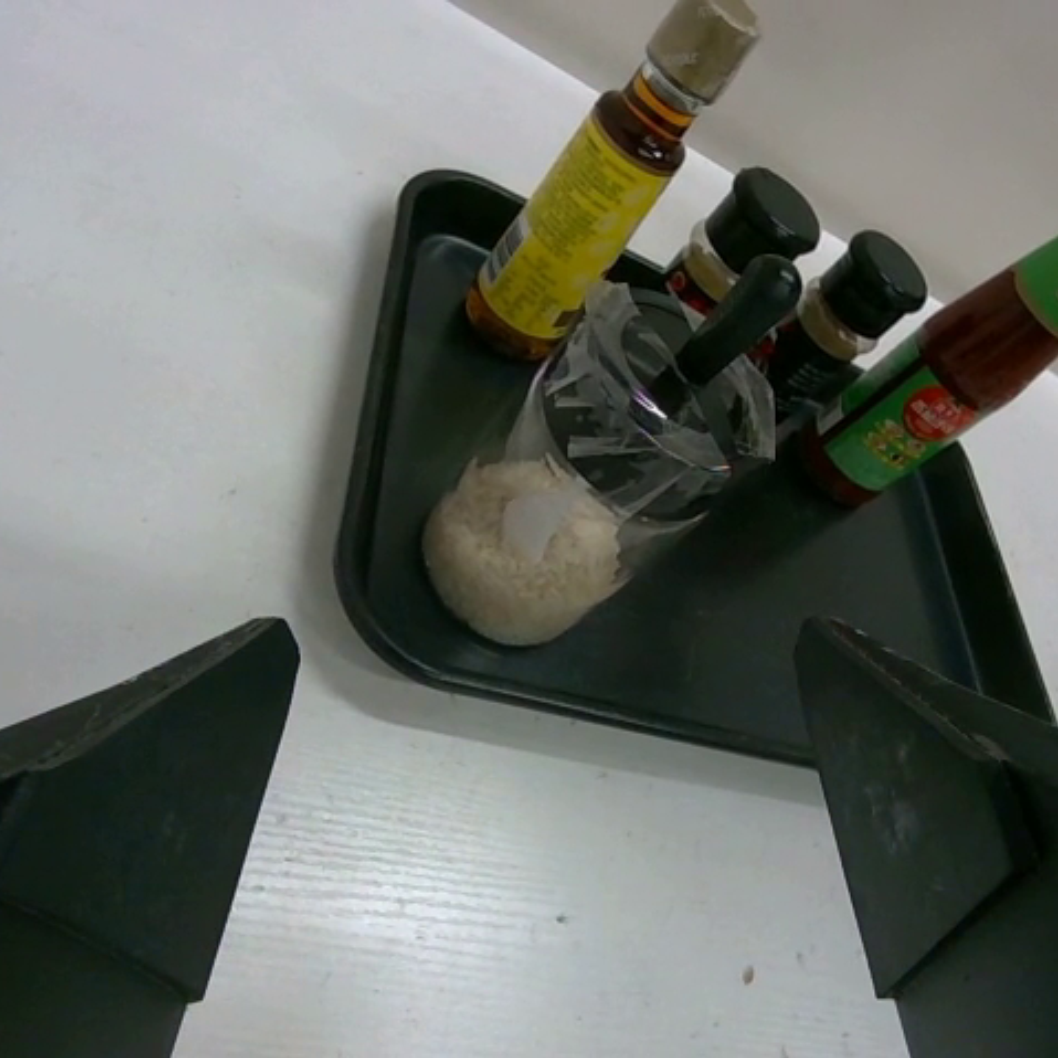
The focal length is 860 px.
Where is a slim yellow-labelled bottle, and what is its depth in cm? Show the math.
Location: (577, 221)
Edge pixels: (570, 140), (657, 200)
Apparent size = √((657 - 570)² + (200 - 140)²) = 106 px
Real size ≈ 3.7 cm
Depth = focal length × real size / apparent size = 860 × 3.7 / 106 = 30.0 cm
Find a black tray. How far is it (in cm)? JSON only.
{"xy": [681, 657], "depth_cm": 32.8}
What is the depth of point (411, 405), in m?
0.32
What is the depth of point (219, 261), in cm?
30.8
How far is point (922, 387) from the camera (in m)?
0.38
